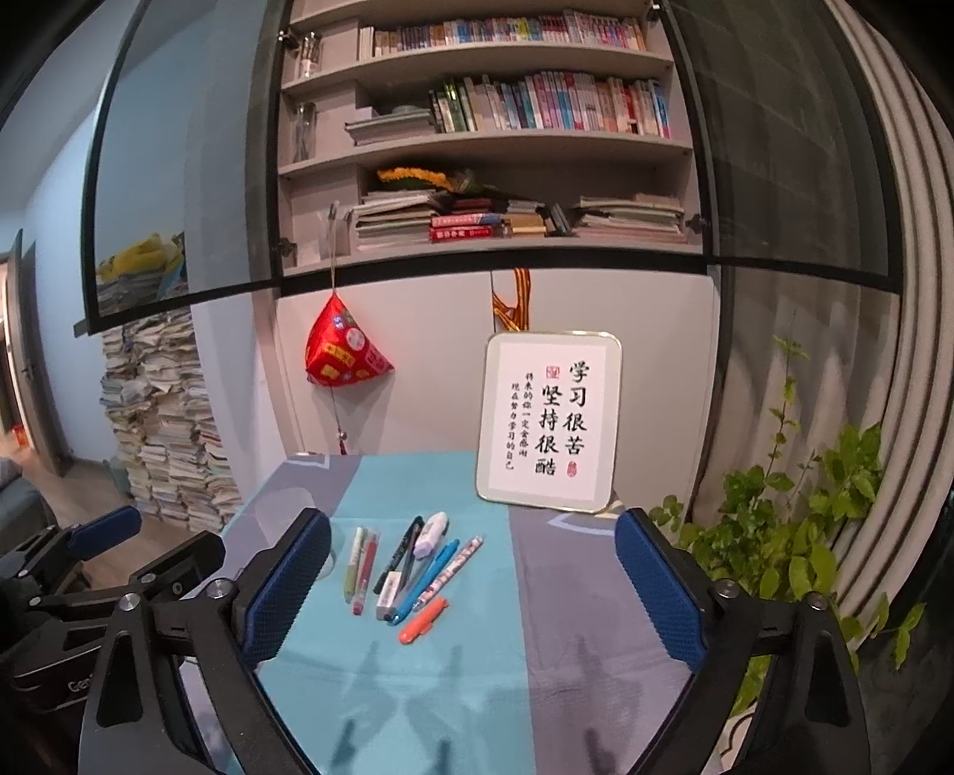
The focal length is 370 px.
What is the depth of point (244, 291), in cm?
64.7
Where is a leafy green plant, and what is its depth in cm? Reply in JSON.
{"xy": [776, 528], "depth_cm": 45.1}
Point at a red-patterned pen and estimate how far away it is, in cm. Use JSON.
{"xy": [372, 539], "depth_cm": 44.3}
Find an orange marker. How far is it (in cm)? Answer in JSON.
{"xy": [418, 625], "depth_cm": 30.8}
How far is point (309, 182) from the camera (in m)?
0.742
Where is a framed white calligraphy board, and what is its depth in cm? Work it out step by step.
Location: (551, 388)
Edge pixels: (542, 506), (556, 333)
Apparent size = √((556 − 542)² + (506 − 333)²) = 174 px
Physical size ≈ 24.0 cm
Distance = focal length × physical size / apparent size = 370 × 24.0 / 174 = 51.0 cm
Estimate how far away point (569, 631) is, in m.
0.297
